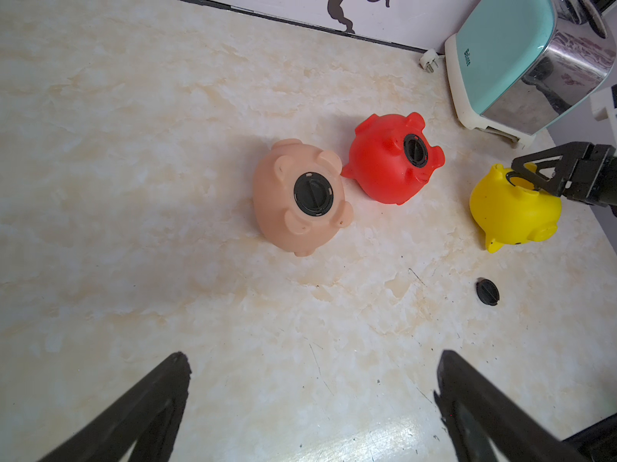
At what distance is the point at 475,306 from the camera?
15.28 inches

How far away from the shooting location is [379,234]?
382 mm

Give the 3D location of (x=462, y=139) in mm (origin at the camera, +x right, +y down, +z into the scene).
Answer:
(313, -174, 517)

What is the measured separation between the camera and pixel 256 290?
1.007ft

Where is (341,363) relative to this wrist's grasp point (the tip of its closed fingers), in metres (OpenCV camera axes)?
(0.037, 0.098, 0.210)

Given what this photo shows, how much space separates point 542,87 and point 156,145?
2.059ft

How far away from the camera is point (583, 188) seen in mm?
316

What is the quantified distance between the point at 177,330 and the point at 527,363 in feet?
1.56

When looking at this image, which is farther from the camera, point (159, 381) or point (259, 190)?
point (259, 190)

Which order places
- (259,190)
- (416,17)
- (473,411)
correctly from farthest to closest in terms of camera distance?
(416,17), (259,190), (473,411)

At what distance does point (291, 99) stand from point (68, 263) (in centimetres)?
35.4

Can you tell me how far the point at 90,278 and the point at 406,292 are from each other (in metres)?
0.37

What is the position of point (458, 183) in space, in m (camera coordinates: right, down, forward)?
(0.274, -0.081, 0.468)

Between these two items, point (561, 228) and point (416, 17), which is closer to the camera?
point (561, 228)

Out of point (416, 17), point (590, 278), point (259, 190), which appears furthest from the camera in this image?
point (416, 17)

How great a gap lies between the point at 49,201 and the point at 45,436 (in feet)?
0.67

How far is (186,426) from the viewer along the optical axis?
0.25 metres

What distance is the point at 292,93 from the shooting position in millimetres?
426

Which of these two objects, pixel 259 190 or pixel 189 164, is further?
pixel 189 164

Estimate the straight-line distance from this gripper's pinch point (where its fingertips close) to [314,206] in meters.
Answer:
0.18

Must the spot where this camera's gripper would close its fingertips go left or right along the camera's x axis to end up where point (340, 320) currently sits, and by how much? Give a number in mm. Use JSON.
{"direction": "right", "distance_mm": 39}

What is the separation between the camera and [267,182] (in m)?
0.26

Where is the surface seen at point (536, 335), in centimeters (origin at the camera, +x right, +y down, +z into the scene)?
(35.3, 15.1, 40.2)

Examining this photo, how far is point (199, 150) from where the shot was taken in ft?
1.13

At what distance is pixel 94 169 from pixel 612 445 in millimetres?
754

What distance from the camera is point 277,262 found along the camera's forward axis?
325 mm

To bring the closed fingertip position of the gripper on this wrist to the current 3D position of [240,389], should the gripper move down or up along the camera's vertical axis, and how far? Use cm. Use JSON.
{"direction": "down", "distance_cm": 10.4}
